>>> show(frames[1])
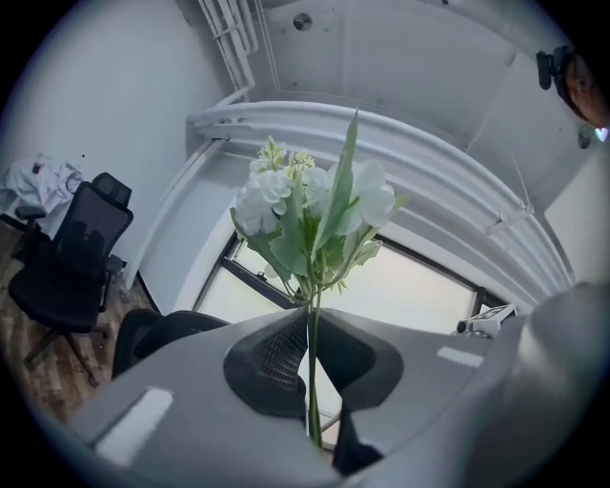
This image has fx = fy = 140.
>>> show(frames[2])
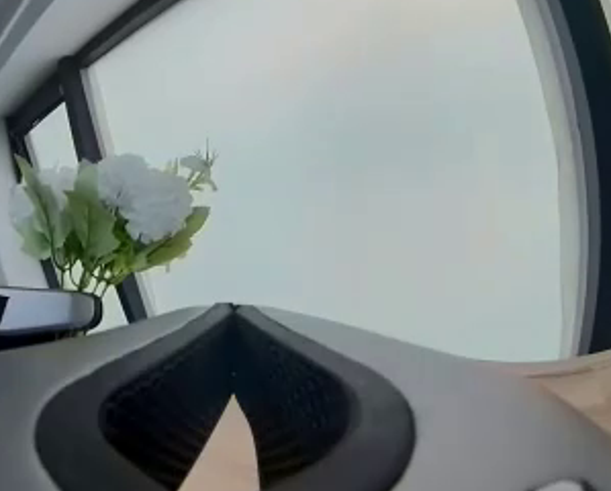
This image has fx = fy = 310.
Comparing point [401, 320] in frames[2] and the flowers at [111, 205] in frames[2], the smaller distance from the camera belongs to the flowers at [111, 205] in frames[2].
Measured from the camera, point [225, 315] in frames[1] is 1.17 m away.
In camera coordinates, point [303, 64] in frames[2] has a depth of 0.74 m.
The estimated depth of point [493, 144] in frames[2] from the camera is 0.69 m.
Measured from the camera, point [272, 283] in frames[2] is 1.06 m away.
